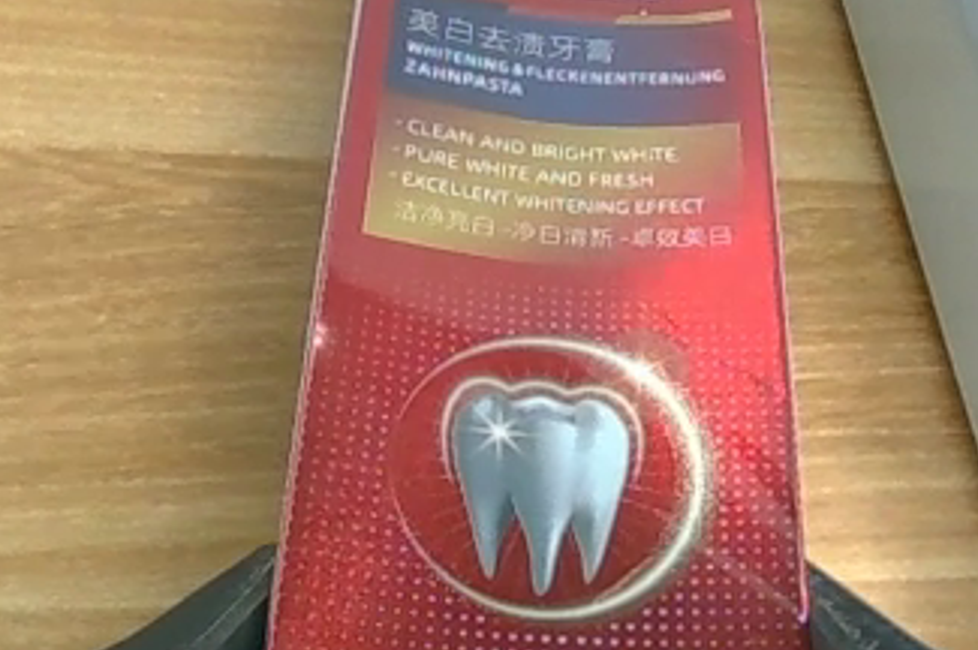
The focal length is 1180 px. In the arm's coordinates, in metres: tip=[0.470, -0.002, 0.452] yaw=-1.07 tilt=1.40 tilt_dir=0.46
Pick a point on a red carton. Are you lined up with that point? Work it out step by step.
Red carton: pixel (555, 305)
Spot straight below the gripper: (534, 577)
Offset right in the image ≈ -0.004 m
Offset up in the image ≈ 0.022 m
Image right, in the arm's axes = (cos(yaw), sin(yaw)) = (cos(-1.07), sin(-1.07)) = (0.480, -0.877)
Image up, in the arm's axes = (-sin(yaw), cos(yaw)) = (0.877, 0.480)
Move = offset right × image right + offset up × image up = -0.004 × (0.480, -0.877) + 0.022 × (0.877, 0.480) = (0.017, 0.014) m
New position = tip + move = (0.470, -0.002) + (0.017, 0.014) = (0.487, 0.012) m
Distance to move = √(0.017² + 0.014²) = 0.022 m
Lined up (within 0.02 m)? 0.022 ≥ 0.02, so no
